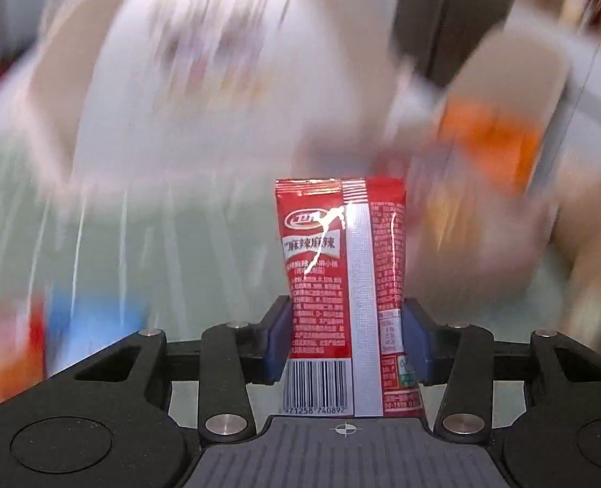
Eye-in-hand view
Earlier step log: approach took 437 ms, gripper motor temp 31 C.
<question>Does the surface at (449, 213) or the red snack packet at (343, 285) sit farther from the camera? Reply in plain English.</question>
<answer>the surface at (449, 213)</answer>
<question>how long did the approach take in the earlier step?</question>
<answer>The approach took 437 ms.</answer>
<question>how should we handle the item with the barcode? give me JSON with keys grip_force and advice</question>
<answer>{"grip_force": "light", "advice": "hold it by the sides and avoid crushing or puncturing the wrapper"}</answer>
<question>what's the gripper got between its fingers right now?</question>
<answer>a red snack packet</answer>
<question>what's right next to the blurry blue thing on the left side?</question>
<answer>a blurry orange-red item</answer>
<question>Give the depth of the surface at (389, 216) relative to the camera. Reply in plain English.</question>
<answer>Its depth is about 16.8 cm.</answer>
